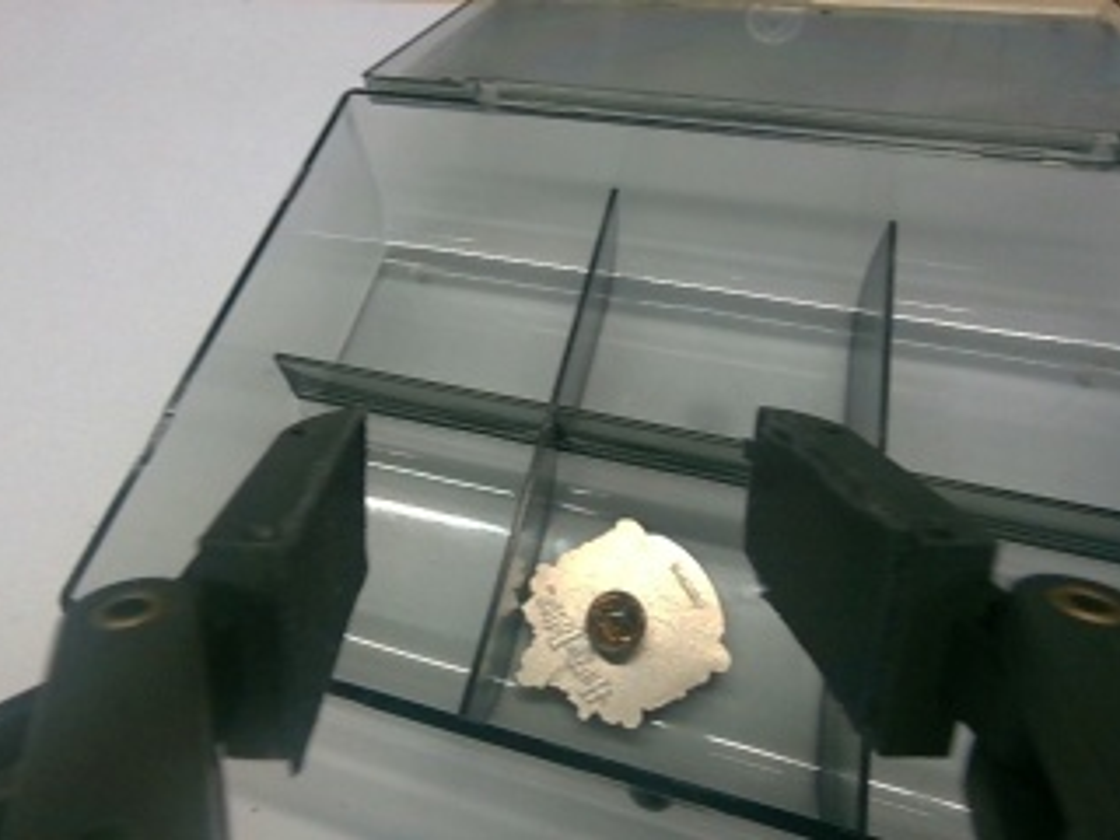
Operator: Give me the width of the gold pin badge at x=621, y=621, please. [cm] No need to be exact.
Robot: ~4 cm
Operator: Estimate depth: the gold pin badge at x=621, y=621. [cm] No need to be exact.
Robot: ~14 cm
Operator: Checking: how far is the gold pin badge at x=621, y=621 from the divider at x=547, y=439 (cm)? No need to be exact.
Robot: ~4 cm
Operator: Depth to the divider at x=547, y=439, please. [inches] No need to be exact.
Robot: ~6 in
